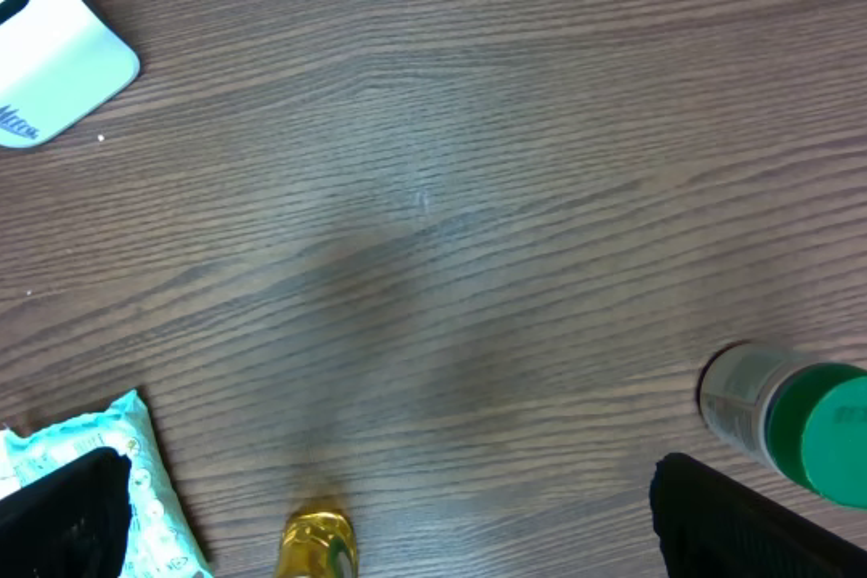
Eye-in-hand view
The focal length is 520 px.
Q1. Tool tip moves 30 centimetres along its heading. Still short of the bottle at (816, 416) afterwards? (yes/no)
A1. No.

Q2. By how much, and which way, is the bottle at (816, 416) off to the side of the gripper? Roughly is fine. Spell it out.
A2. Right by nineteen centimetres.

